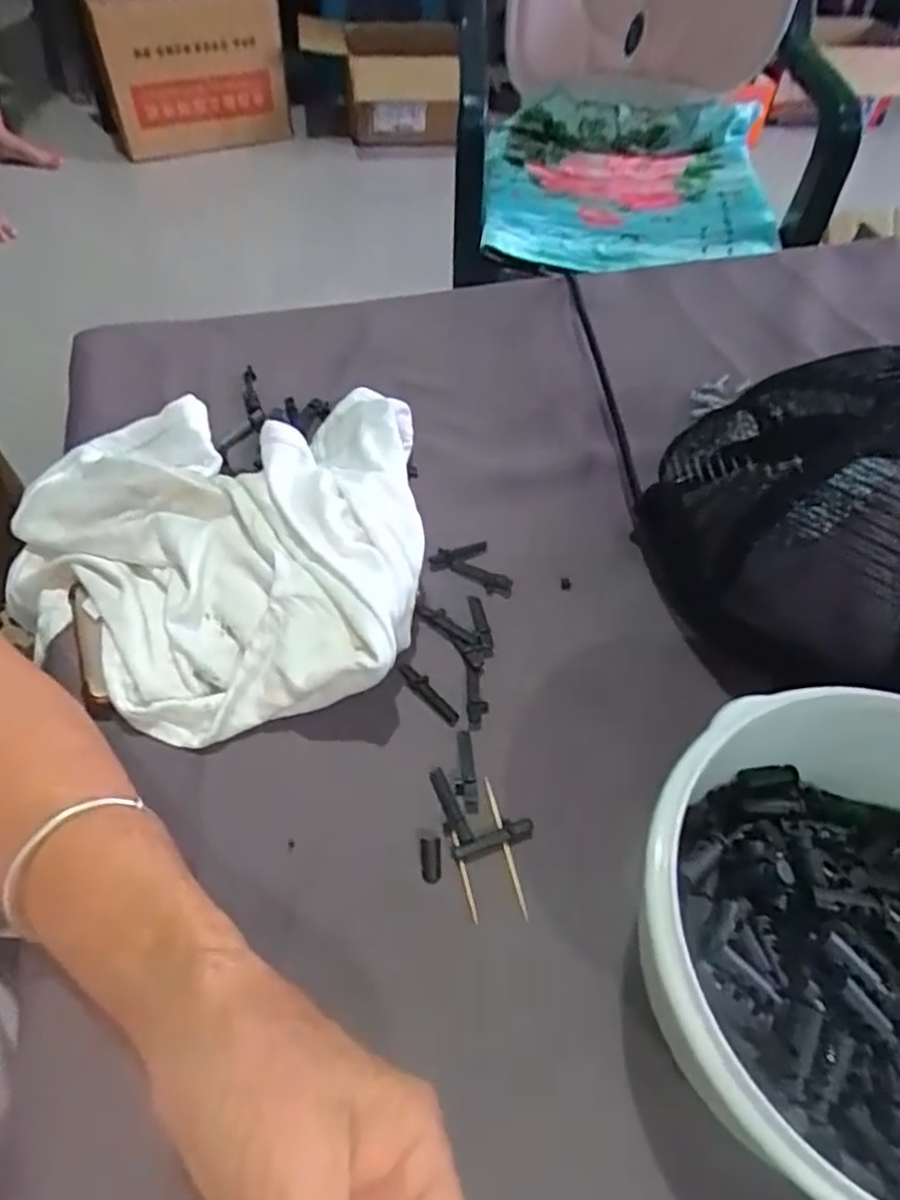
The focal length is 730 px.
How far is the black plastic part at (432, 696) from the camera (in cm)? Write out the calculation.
Edge pixels: (400, 665), (457, 722)
Real size ≈ 3.9 cm
Apparent size = √((457 − 400)² + (722 − 665)²) = 81 px
Distance = focal length × real size ÷ apparent size = 730 × 3.9 ÷ 81 = 35.1 cm
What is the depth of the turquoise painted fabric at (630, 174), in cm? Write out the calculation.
Edge pixels: (483, 207), (775, 217)
Real size ≈ 37.7 cm
Apparent size = √((775 − 483)² + (217 − 207)²) = 292 px
Distance = focal length × real size ÷ apparent size = 730 × 37.7 ÷ 292 = 94.3 cm
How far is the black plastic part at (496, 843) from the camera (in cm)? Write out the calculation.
Edge pixels: (452, 856), (533, 822)
Real size ≈ 3.7 cm
Apparent size = √((533 − 452)² + (856 − 822)²) = 88 px
Distance = focal length × real size ÷ apparent size = 730 × 3.7 ÷ 88 = 30.7 cm
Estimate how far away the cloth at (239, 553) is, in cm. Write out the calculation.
Edge pixels: (7, 577), (421, 577)
Real size ≈ 21.1 cm
Apparent size = 421 − 7 = 414 px
Distance = focal length × real size ÷ apparent size = 730 × 21.1 ÷ 414 = 37.2 cm
